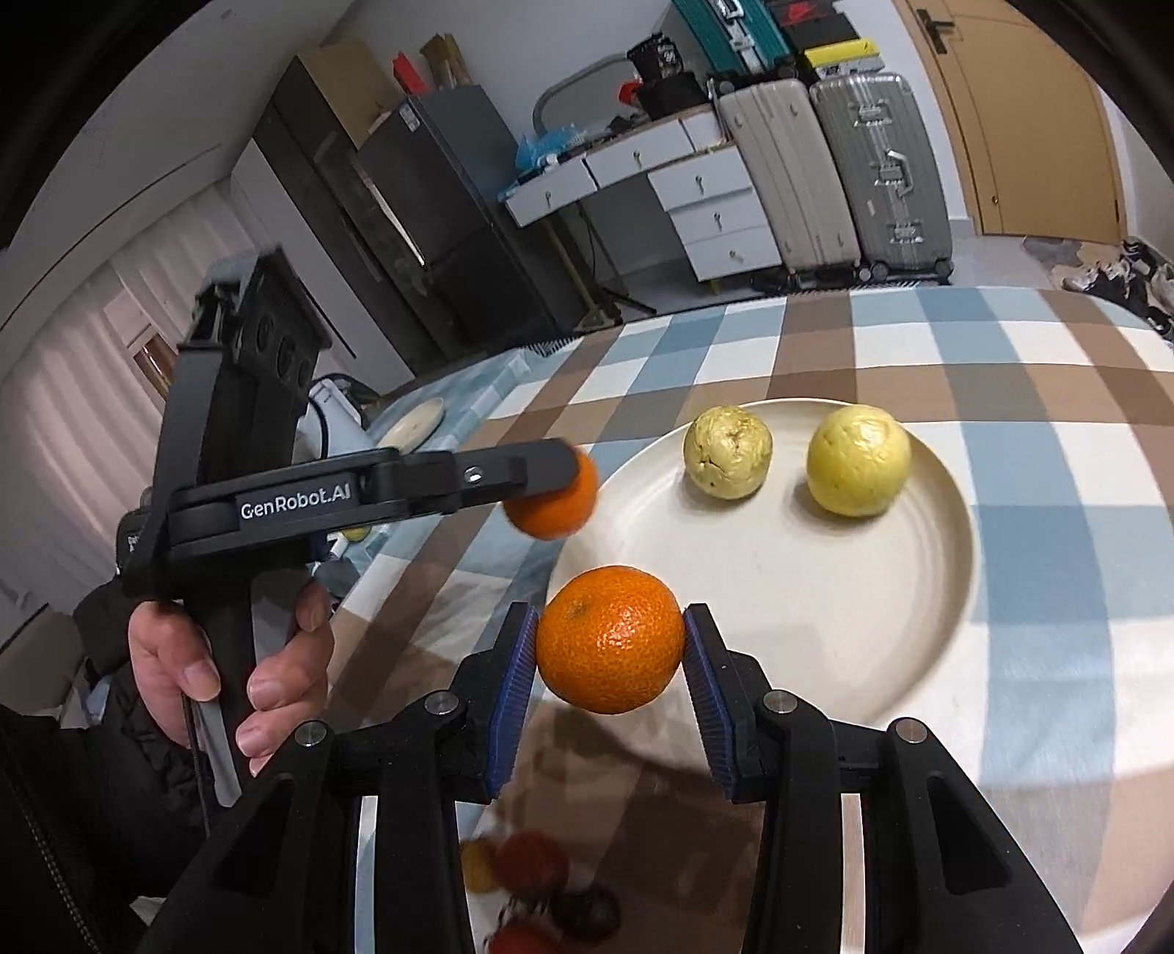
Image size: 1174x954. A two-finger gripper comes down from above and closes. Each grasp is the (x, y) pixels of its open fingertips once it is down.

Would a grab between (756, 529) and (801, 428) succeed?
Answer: No

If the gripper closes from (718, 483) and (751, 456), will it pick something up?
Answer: No

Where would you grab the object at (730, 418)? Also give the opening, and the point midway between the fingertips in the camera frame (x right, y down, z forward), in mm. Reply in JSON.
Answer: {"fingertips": [[676, 491], [794, 445]], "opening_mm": 68, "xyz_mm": [67, -21, 230]}

